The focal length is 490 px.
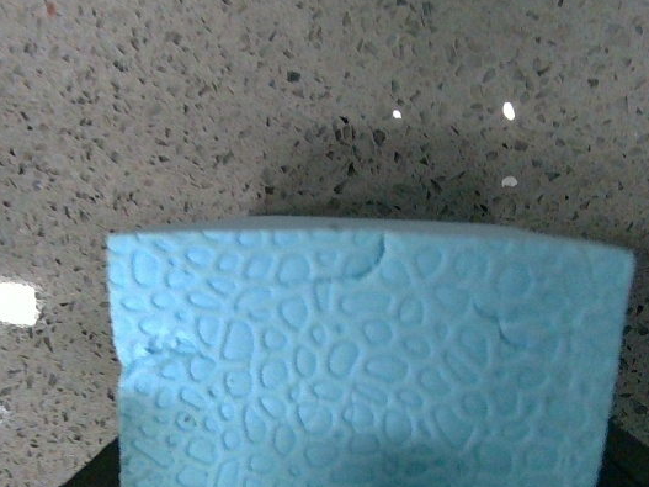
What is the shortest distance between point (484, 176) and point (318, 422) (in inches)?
2.71

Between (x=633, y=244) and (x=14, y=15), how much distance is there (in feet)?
0.486

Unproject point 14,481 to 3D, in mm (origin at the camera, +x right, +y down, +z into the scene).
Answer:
(-84, 64, 126)

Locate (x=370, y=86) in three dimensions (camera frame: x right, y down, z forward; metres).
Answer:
(0.010, -0.033, 0.105)

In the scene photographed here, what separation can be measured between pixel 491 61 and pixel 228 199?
0.063 meters

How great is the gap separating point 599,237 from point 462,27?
0.168ft

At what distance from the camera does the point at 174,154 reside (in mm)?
113

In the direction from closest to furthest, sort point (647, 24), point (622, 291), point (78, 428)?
point (622, 291), point (647, 24), point (78, 428)

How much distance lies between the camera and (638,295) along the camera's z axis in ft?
0.335

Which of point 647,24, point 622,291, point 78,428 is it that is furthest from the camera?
point 78,428

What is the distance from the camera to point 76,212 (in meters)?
0.117

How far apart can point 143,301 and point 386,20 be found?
0.079m

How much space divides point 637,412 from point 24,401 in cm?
14.8

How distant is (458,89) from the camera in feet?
0.338

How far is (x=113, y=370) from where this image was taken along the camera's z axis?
11.9cm

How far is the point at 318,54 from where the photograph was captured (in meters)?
0.107

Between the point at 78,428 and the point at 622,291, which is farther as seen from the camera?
the point at 78,428

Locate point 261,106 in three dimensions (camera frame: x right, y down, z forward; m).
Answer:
(-0.014, -0.030, 0.109)

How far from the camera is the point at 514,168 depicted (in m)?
0.103

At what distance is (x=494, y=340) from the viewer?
2.00 inches

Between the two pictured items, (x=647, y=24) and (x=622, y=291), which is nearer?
(x=622, y=291)

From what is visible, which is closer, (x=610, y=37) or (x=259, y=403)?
(x=259, y=403)

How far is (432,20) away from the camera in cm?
10.3
